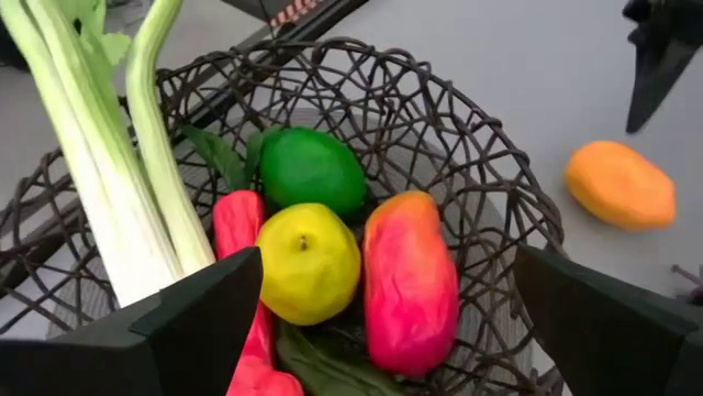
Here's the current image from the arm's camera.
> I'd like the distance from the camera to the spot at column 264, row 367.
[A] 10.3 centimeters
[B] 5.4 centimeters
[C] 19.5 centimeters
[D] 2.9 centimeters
[C] 19.5 centimeters
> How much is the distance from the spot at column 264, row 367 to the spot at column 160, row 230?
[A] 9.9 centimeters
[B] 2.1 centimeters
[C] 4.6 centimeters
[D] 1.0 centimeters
[A] 9.9 centimeters
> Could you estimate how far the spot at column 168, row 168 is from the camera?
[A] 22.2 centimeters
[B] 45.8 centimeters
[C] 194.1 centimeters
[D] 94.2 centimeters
[A] 22.2 centimeters
